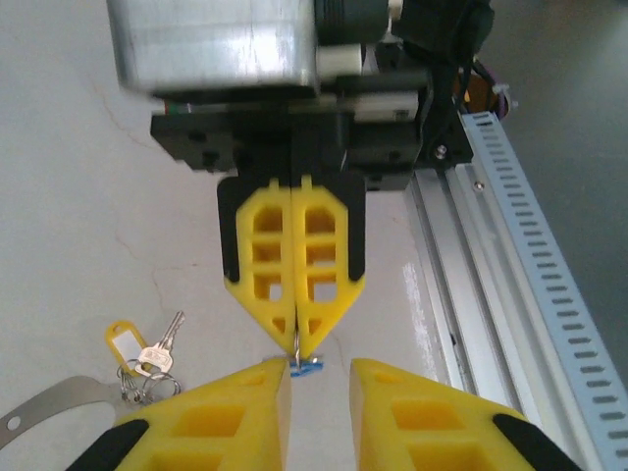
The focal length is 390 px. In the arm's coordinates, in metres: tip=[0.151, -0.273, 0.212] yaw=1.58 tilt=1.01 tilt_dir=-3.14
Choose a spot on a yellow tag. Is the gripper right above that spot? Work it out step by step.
Yellow tag: at (125, 340)
Where the gripper would land: (321, 441)
Gap right in the image ≈ -0.147 m
Gap up in the image ≈ 0.068 m
Image right, in the arm's axes = (cos(yaw), sin(yaw)) = (cos(1.58), sin(1.58)) = (-0.009, 1.000)
Image up, in the arm's axes = (-sin(yaw), cos(yaw)) = (-1.000, -0.009)
Move = gap right × image right + gap up × image up = -0.147 × (-0.009, 1.000) + 0.068 × (-1.000, -0.009) = (-0.067, -0.148) m
Target = tip + move = (0.151, -0.273) + (-0.067, -0.148) = (0.084, -0.421) m
Length of the move = √((-0.067)² + (-0.148)²) = 0.162 m
Lined up (within 0.02 m)? 0.162 ≥ 0.02, so no
